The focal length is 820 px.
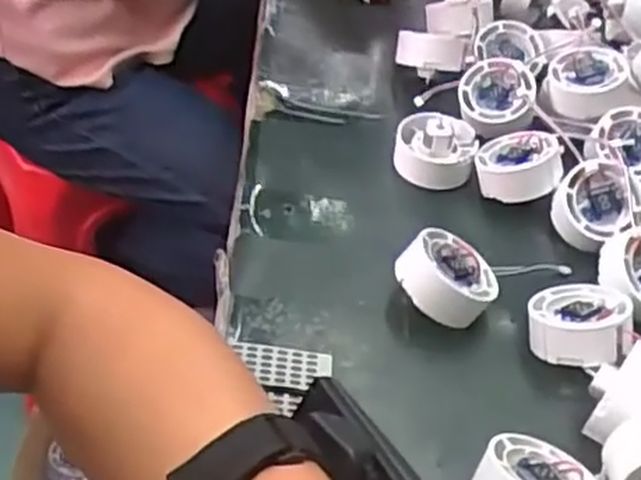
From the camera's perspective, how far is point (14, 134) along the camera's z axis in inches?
36.72

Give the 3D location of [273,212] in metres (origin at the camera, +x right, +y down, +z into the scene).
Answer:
(-0.030, -0.017, 0.519)

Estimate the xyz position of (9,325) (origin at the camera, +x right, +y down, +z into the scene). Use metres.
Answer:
(-0.141, 0.039, 0.377)

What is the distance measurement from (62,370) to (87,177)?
1.924 feet

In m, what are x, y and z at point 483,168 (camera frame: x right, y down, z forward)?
(0.106, -0.047, 0.528)

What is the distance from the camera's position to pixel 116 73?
90.0 centimetres

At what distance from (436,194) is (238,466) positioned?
0.977 ft

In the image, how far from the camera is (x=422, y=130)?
562 mm

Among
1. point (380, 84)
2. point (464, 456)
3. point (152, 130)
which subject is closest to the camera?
point (464, 456)

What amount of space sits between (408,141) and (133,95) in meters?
0.438

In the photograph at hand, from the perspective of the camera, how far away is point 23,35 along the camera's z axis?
86.7 cm

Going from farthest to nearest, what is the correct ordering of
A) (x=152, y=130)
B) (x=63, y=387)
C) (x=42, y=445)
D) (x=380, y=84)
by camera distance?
(x=42, y=445) → (x=152, y=130) → (x=380, y=84) → (x=63, y=387)

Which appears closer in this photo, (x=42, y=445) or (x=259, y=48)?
(x=259, y=48)

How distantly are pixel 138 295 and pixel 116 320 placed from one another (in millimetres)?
20

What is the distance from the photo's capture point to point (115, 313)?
38.0cm

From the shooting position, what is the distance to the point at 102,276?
39.8 cm

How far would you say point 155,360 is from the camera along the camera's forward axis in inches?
14.13

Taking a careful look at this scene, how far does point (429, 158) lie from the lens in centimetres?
55.2

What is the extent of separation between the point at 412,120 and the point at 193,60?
60.0 cm

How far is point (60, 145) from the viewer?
0.912 metres

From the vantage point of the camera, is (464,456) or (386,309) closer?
(464,456)

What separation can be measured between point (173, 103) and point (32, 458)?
455 millimetres

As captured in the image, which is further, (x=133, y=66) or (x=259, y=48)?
(x=133, y=66)
